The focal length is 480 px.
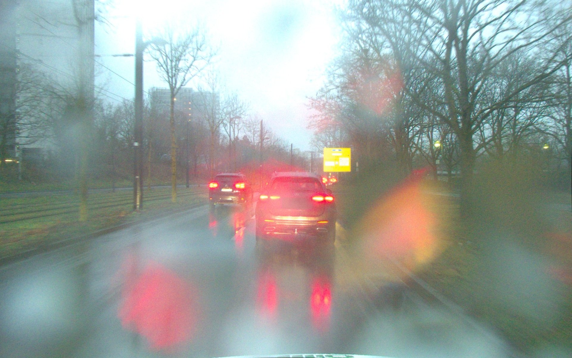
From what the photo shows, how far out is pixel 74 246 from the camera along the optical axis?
10.1 m

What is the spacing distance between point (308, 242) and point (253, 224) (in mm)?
1198

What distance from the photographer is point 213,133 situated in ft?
110

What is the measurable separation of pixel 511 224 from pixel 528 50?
5.88 meters

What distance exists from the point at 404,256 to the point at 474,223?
279 inches

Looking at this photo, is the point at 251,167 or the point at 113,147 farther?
the point at 113,147

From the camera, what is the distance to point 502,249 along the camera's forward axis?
9284mm

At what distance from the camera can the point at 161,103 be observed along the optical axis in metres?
49.2

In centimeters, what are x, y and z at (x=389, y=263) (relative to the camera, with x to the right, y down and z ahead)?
(180, 151, 874)

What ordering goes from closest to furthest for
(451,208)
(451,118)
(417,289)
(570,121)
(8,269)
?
1. (417,289)
2. (8,269)
3. (451,118)
4. (451,208)
5. (570,121)

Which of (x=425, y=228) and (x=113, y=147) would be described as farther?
(x=113, y=147)

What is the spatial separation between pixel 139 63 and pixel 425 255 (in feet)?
43.1

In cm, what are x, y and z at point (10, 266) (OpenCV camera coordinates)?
(-459, 141, 787)

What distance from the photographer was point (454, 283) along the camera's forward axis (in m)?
6.49

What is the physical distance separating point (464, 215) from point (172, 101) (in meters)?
14.4

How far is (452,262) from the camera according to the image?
8164 mm

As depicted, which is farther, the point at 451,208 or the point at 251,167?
the point at 451,208

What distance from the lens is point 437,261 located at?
8.11 metres

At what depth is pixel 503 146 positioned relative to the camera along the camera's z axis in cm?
4045

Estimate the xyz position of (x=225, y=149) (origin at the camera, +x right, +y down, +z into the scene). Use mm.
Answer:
(-3003, -1144, 22101)

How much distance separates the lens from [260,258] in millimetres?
9975

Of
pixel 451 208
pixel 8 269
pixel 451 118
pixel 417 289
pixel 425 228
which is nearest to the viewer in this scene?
pixel 417 289

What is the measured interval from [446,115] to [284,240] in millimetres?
11186
